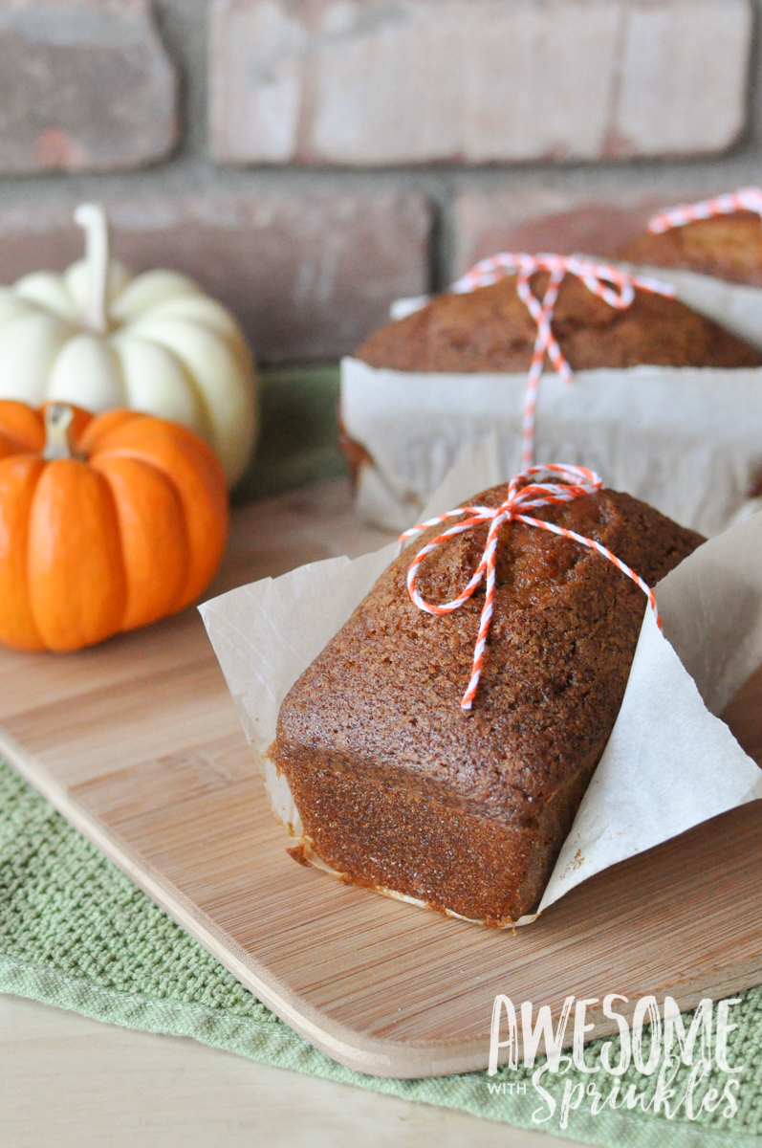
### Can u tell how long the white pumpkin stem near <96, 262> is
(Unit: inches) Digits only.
1.8

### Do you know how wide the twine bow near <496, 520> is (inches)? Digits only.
2.2

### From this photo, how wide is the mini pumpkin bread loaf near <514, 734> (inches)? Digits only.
2.7

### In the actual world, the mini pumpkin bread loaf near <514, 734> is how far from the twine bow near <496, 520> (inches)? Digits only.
2.3

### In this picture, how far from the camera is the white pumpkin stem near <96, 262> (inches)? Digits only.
24.2

